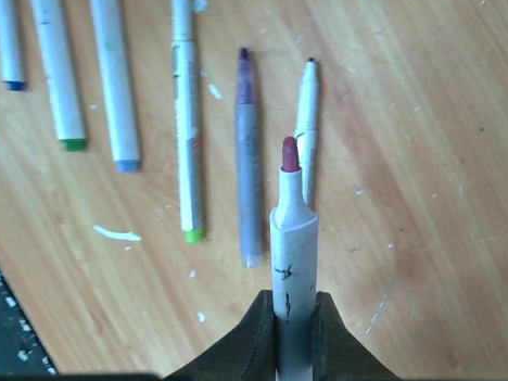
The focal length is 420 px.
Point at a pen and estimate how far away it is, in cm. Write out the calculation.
Position in the image: (115, 49)
Edge pixels: (102, 82), (130, 78)
Size in pixels = √((130 - 102)² + (82 - 78)²) = 28 px
Actual size ≈ 1.4 cm
Depth = focal length · actual size / size in pixels = 420 · 1.4 / 28 = 21.0 cm
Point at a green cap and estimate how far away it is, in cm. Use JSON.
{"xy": [192, 237], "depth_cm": 22.5}
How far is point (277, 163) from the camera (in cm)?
20.9
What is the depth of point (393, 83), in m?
0.183
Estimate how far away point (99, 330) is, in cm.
27.7
